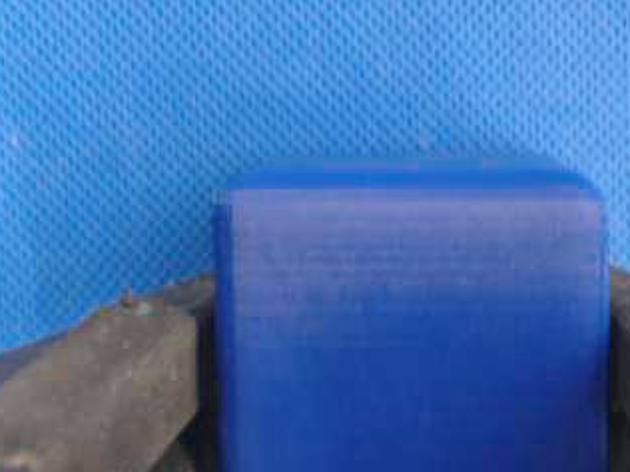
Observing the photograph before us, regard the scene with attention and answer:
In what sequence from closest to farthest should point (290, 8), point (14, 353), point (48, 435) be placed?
point (48, 435), point (14, 353), point (290, 8)

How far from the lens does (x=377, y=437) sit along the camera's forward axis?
0.422 ft

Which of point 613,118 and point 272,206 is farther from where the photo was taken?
point 613,118

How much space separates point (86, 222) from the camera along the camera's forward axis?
0.168m

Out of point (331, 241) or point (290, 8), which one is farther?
point (290, 8)

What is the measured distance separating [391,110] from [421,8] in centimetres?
1.4

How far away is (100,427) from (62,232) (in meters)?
0.064

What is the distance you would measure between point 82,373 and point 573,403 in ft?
0.160

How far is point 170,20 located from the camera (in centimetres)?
16.3

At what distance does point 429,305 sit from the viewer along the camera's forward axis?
128 millimetres

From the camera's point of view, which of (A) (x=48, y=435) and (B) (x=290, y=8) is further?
(B) (x=290, y=8)

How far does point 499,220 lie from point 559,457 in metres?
0.025

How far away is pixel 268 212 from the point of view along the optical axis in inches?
5.02

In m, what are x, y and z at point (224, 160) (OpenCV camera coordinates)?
(-0.012, -0.010, 0.166)

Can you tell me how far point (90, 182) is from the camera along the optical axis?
16.7cm

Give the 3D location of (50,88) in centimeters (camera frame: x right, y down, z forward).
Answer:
(-3.4, -1.9, 16.5)

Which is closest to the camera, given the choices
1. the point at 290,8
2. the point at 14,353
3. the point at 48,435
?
the point at 48,435

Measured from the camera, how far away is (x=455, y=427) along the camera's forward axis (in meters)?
0.128

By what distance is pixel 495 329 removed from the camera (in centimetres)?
12.8

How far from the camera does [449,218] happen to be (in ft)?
0.416

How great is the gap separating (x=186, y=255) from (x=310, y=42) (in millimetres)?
32

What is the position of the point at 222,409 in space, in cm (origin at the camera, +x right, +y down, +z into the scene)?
(-0.9, 1.8, 13.0)
